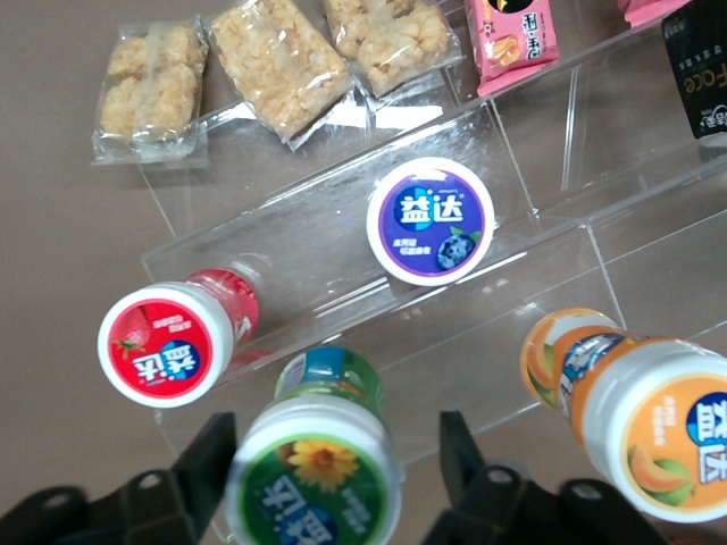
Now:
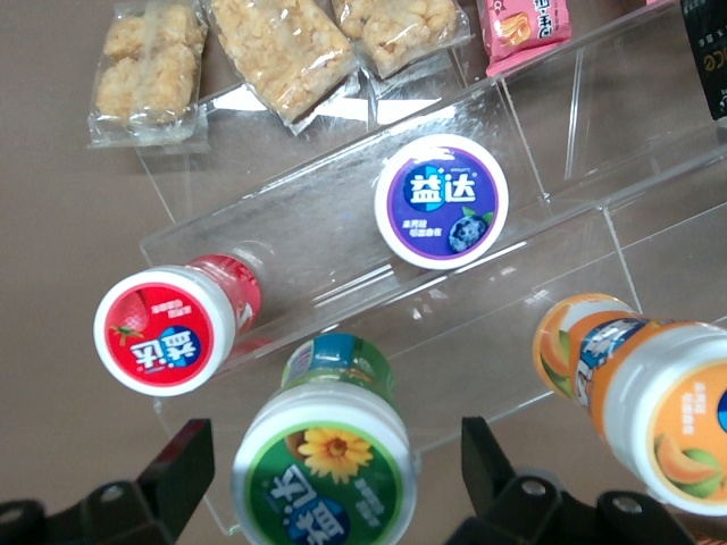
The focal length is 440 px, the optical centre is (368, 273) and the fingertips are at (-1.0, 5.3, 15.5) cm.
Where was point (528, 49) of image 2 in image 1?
[518, 69]
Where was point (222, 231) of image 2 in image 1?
[221, 245]
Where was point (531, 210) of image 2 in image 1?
[520, 225]
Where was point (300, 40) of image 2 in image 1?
[297, 60]
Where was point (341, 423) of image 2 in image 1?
[328, 435]
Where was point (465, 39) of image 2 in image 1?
[456, 59]
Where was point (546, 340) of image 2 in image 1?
[533, 352]
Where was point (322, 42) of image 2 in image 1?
[318, 63]
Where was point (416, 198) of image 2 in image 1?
[406, 218]
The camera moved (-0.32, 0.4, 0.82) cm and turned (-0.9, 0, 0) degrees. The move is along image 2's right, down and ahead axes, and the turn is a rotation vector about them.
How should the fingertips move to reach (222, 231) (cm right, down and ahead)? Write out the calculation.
In image 1: (221, 245)
Lens distortion: small
With the camera's turn undone = (221, 245) rotated by (0.9, 0, 0) degrees = (221, 238)
Shift in y = 238 - 231 = 7 px, too small to triangulate
Estimated depth ~ 34.4 cm
Right of the camera = (x - centre x) * depth / focal length = (222 - 368) * 34.4 / 440 = -11.4 cm
Down from the camera = (y - centre y) * depth / focal length = (231 - 273) * 34.4 / 440 = -3.3 cm
From the fingertips = (right, down, depth) - fingertips = (-11.4, -3.3, 34.4) - (-1.0, 5.3, 15.5) = (-10.4, -8.6, 18.9) cm
Is that point where the fingertips would close? no
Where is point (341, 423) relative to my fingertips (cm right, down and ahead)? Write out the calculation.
In image 1: (328, 435)
Lens distortion: small, but there's too little parallax to triangulate reliably
Estimated depth ~ 12.1 cm
Right of the camera = (x - centre x) * depth / focal length = (341 - 368) * 12.1 / 440 = -0.7 cm
Down from the camera = (y - centre y) * depth / focal length = (423 - 273) * 12.1 / 440 = 4.1 cm
From the fingertips = (right, down, depth) - fingertips = (-0.7, 4.1, 12.1) - (-1.0, 5.3, 15.5) = (0.3, -1.2, -3.4) cm
Is that point where the fingertips would close? maybe
